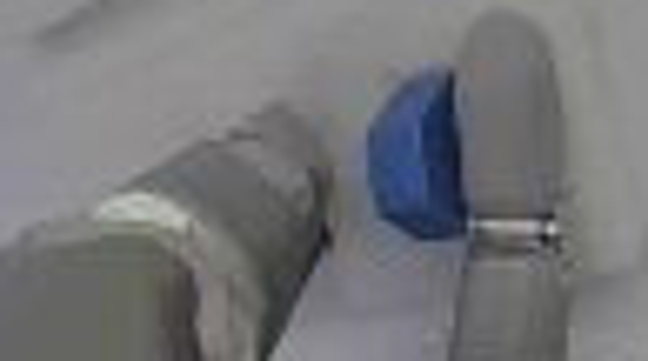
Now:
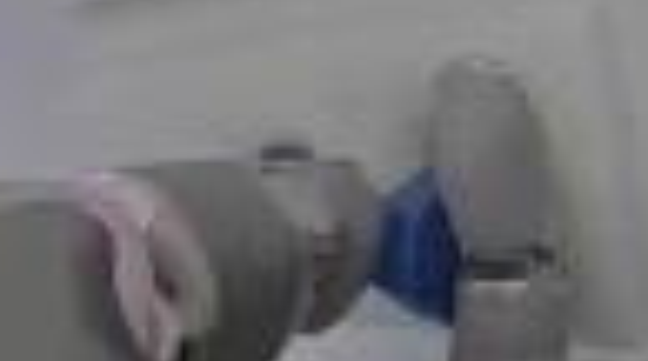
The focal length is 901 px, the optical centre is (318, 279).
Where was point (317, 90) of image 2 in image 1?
[290, 63]
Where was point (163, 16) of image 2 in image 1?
[124, 32]
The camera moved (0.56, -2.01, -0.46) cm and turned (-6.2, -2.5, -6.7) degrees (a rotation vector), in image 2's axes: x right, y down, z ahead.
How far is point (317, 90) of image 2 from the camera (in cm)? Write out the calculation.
Same point in image 1: (290, 63)
Lens distortion: too large to triangulate
Depth ≈ 15.6 cm
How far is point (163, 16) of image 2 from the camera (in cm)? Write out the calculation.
Same point in image 1: (124, 32)
Lens distortion: too large to triangulate
Depth ≈ 17.6 cm
